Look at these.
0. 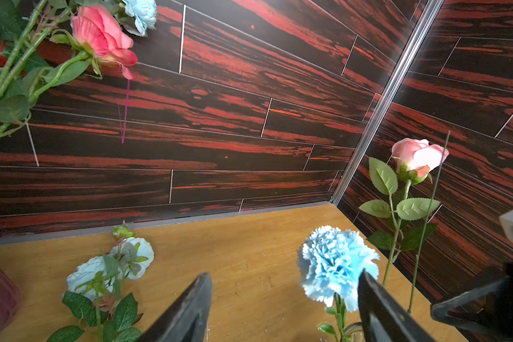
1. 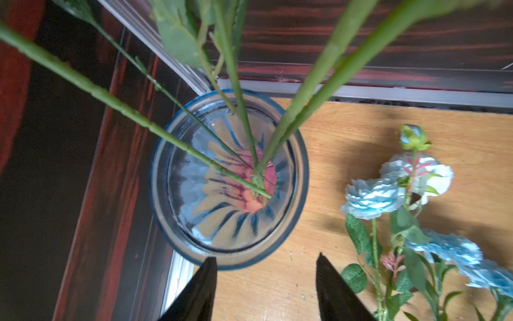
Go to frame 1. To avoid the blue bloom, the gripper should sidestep left.
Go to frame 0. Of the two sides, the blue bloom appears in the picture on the left.
